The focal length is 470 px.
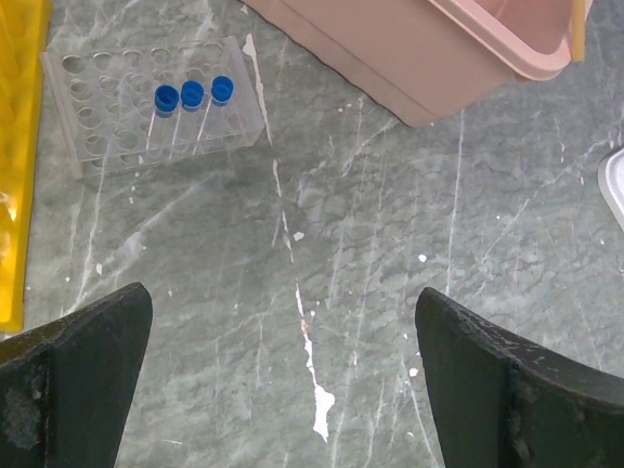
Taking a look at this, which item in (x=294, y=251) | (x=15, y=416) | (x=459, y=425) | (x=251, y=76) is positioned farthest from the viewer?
(x=251, y=76)

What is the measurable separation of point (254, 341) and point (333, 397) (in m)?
0.073

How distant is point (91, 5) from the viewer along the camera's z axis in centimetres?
34.7

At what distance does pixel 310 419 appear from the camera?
1.095 feet

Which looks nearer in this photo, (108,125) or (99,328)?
(99,328)

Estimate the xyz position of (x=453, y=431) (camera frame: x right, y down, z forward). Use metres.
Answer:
(0.034, 0.048, 0.112)

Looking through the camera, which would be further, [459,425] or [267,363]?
[267,363]

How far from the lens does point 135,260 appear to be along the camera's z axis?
31.6cm

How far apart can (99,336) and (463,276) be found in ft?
1.158

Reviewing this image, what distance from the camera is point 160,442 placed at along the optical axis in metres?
0.295

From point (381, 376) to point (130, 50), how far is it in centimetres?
31.2

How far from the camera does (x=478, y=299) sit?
41.2 centimetres

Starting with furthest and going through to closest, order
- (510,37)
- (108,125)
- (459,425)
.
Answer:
(108,125) > (510,37) > (459,425)

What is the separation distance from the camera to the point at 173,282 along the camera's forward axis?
32.2 cm

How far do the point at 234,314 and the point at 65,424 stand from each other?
0.781ft

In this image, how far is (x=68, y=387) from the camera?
0.315ft

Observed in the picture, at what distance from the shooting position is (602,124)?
53.2 cm

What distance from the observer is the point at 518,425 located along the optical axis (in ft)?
0.261

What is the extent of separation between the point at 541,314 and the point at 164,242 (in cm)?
34.0

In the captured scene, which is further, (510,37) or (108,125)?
(108,125)

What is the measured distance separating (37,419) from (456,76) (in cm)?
32.9

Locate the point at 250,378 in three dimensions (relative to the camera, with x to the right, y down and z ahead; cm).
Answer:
(-4.3, 10.1, 32.5)

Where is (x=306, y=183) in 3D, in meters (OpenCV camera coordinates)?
(-0.005, -0.040, 0.377)
